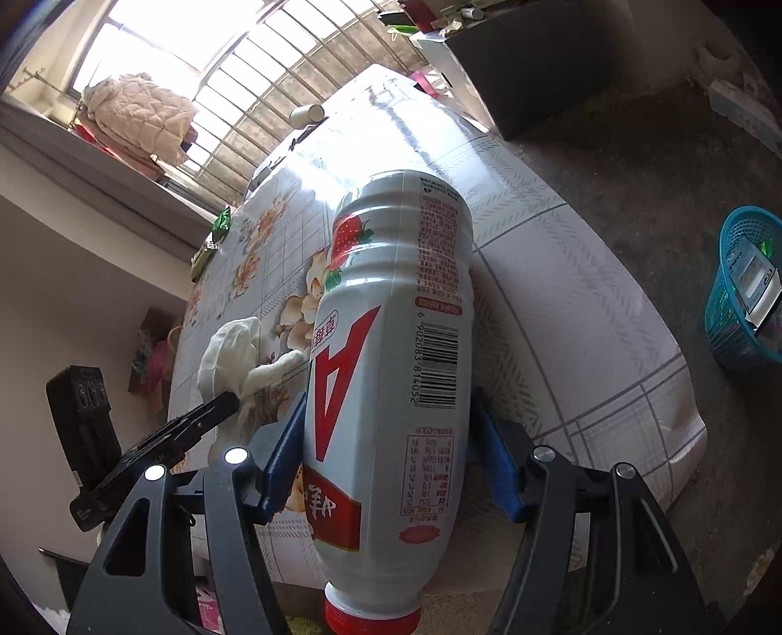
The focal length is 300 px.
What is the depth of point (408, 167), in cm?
21.5
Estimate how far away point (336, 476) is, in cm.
7.8
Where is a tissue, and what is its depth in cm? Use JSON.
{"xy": [235, 362], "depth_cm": 21.3}
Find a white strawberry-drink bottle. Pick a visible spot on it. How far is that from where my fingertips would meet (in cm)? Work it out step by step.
Where the fingertips would meet: at (391, 406), depth ≈ 12.9 cm
White strawberry-drink bottle: at (391, 352), depth ≈ 8.6 cm
Ahead = object depth − fingertip depth = 8.6 − 12.9 = -4.3 cm
Right of the fingertips ≈ 0.0 cm
Down from the fingertips ≈ -2.8 cm
Total distance = √(ahead² + right² + down²) = √((-4.3)² + 0.0² + (-2.8)²) = 5.1 cm
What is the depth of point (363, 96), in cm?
38.3
